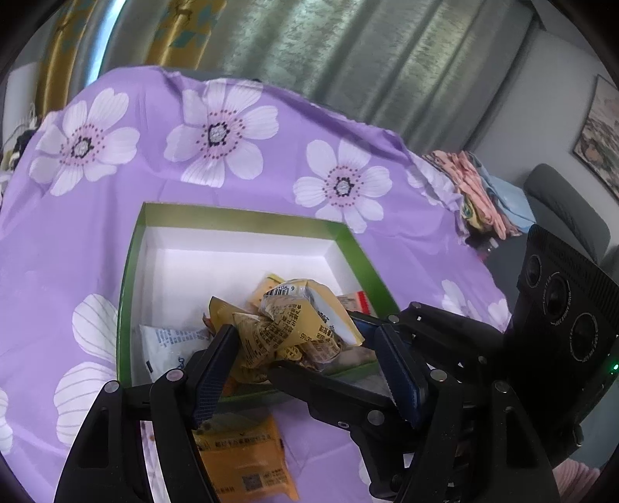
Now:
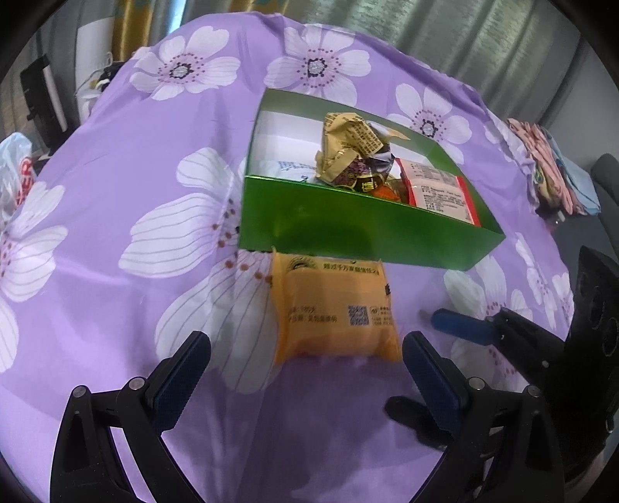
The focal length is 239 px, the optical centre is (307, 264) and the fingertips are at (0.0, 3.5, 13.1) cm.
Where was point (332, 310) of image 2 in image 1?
[229, 482]
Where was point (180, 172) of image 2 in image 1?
[76, 329]
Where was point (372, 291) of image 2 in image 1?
[263, 458]
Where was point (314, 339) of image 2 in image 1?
out of view
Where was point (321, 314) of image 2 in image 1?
[220, 487]
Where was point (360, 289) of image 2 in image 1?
[251, 458]
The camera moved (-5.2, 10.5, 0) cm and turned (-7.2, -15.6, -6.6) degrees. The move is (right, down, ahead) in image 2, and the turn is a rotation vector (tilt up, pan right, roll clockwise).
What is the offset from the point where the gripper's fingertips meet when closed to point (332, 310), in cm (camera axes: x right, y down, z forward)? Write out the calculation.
Match in image 1: (229, 482)
Lens distortion: too large to triangulate
Depth ≈ 13.7 cm
Right of the camera = (x - centre x) * depth / focal length = (332 - 307) * 13.7 / 239 = 1.4 cm
Down from the camera = (y - centre y) * depth / focal length = (310 - 264) * 13.7 / 239 = 2.6 cm
Offset = (right, down, depth) - fingertips = (1.4, 2.6, 13.7) - (0.0, 3.5, 13.1) = (1.4, -0.9, 0.6) cm
Between the fingers? maybe
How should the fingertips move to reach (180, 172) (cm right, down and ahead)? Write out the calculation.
Match in image 1: (76, 329)
Lens distortion: too large to triangulate
Depth ≈ 19.2 cm
Right of the camera ≈ -12.0 cm
Down from the camera ≈ -8.7 cm
Offset = (right, down, depth) - fingertips = (-12.0, -8.7, 19.2) - (0.0, 3.5, 13.1) = (-12.0, -12.2, 6.1) cm
Between the fingers? no
